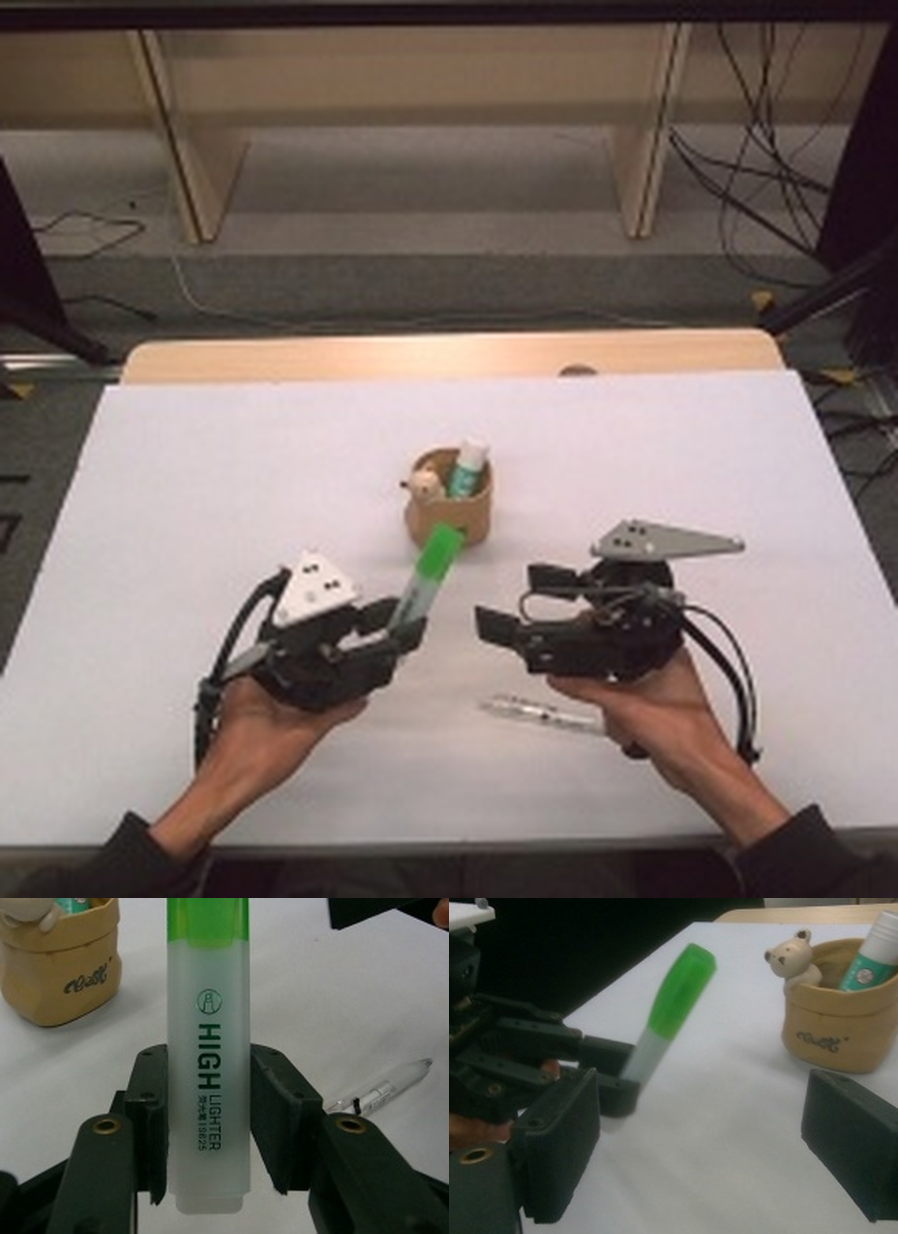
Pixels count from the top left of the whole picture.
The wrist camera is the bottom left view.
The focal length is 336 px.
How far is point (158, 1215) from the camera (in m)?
0.16
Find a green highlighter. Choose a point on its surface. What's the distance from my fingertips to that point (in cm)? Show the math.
Where the fingertips would meet: at (208, 1071), depth ≈ 11.4 cm
Green highlighter: at (209, 1019), depth ≈ 8.2 cm
Forward = object depth - fingertip depth = 8.2 - 11.4 = -3.2 cm
Right of the fingertips ≈ -0.3 cm
Down from the fingertips ≈ -1.5 cm
Total distance = √(forward² + right² + down²) = √((-3.2)² + (-0.3)² + (-1.5)²) = 3.5 cm
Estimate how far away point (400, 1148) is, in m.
0.20
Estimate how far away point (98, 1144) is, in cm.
6.2
